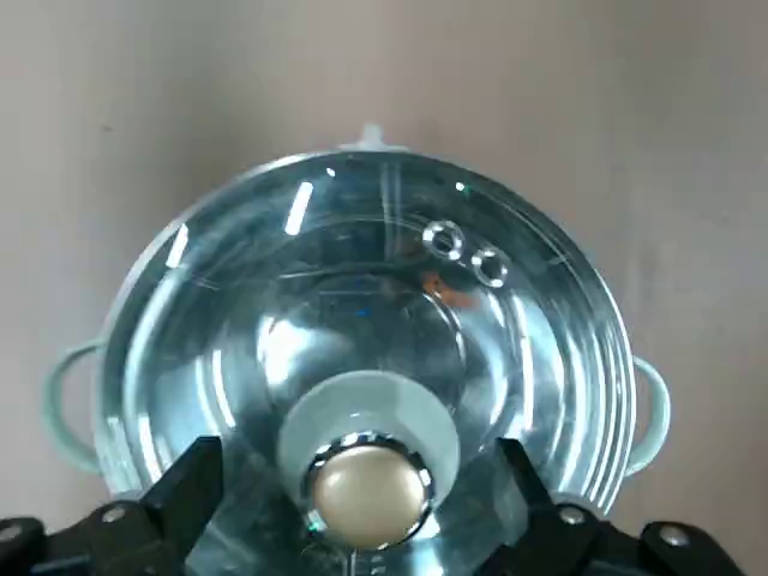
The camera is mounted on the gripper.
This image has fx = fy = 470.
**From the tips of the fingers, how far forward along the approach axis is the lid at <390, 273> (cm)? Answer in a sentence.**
Only counting the approach direction, the lid at <390, 273> is forward of the fingertip plane by 12.6 centimeters.

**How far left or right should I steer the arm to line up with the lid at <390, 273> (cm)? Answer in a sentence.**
The side offset from the fingertips to the lid at <390, 273> works out to 0.9 centimeters to the right.

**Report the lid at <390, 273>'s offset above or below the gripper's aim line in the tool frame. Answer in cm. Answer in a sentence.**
The TCP, moving up or down in the end effector's frame to center on the lid at <390, 273>, needs to go 4.8 centimeters up.

